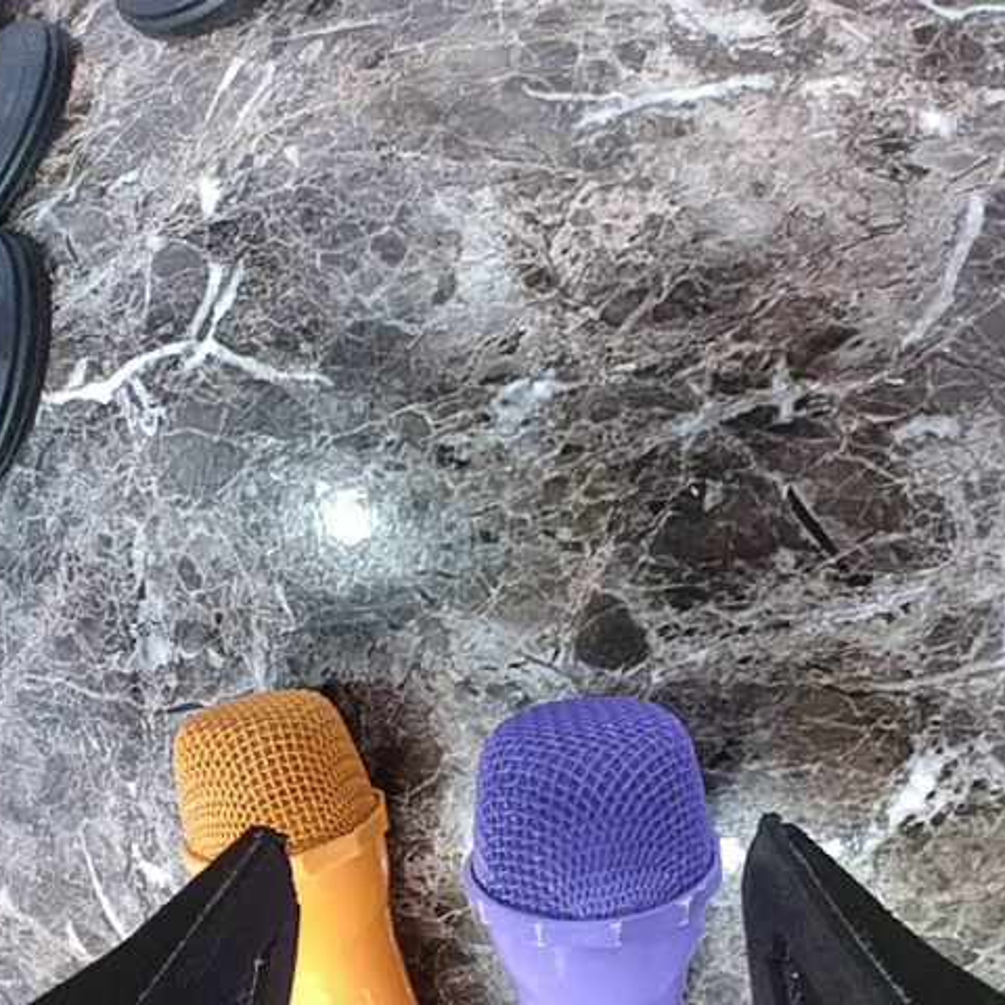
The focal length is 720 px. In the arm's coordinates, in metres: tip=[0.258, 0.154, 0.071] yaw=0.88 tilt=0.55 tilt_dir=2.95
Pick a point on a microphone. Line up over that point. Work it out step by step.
Microphone: at (591, 874)
Spot straight below the gripper: (552, 822)
Offset right in the picture ~ 0.007 m
Offset up in the picture ~ -0.008 m
Picture right, in the arm's axes = (cos(yaw), sin(yaw)) = (cos(0.88), sin(0.88)) = (0.637, 0.771)
Picture up, in the arm's axes = (-sin(yaw), cos(yaw)) = (-0.771, 0.637)
Move = offset right * picture right + offset up * picture up = 0.007 * (0.637, 0.771) + (-0.008) * (-0.771, 0.637) = (0.011, 0.000) m
Target = tip + move = (0.258, 0.154) + (0.011, 0.000) = (0.269, 0.154) m
Length of the move = sqrt(0.011**2 + 0.000**2) = 0.011 m
Lined up already (within 0.02 m)? 0.011 < 0.02, so yes
